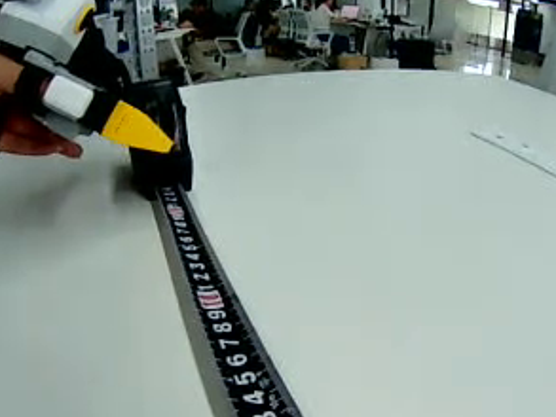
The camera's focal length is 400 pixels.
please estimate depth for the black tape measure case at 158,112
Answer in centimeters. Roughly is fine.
~28 cm.
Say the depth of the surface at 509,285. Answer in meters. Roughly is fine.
~0.20 m.
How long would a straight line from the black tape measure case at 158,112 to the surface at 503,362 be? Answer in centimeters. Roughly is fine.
~27 cm.
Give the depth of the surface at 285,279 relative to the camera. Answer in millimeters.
~210 mm.
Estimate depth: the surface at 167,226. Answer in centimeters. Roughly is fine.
~25 cm.
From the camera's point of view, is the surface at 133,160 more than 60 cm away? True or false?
False.
